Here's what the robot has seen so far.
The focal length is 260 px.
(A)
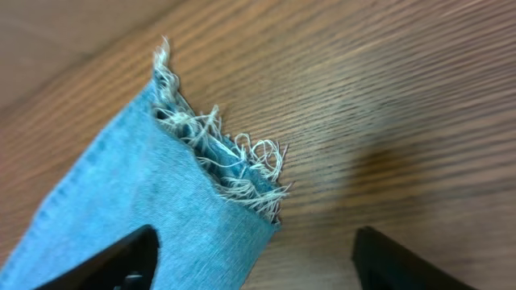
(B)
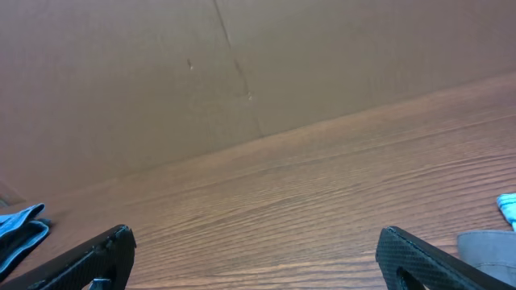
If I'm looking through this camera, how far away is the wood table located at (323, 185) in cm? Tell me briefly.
About 40.9cm.
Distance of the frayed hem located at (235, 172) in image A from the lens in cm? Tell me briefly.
16.7cm or so.
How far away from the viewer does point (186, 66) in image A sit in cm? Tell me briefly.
Looks like 18.5cm.
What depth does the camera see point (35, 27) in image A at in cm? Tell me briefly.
Estimated at 17.3cm.
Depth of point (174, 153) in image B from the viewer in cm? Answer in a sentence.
Its depth is about 69.9cm.
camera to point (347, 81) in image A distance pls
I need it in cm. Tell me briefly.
14.7cm, roughly.
